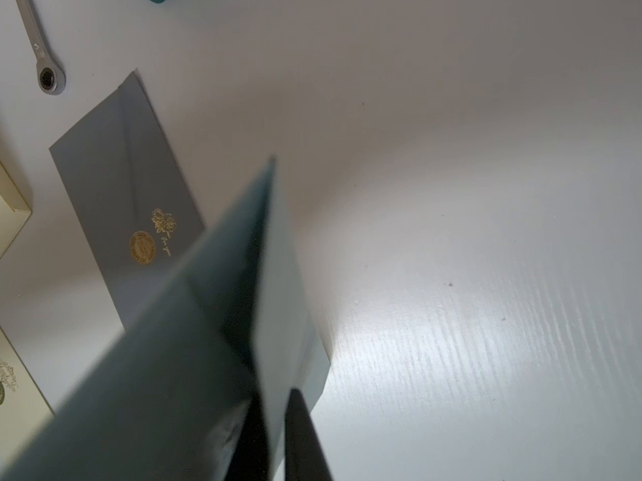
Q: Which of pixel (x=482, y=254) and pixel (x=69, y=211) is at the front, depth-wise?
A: pixel (x=482, y=254)
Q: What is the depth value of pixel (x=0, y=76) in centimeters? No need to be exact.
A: 27
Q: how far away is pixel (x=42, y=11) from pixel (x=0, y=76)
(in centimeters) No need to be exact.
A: 7
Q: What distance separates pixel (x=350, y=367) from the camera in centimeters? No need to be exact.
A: 24
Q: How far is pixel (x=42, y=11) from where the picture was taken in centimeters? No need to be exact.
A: 25
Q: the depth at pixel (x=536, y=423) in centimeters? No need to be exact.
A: 22
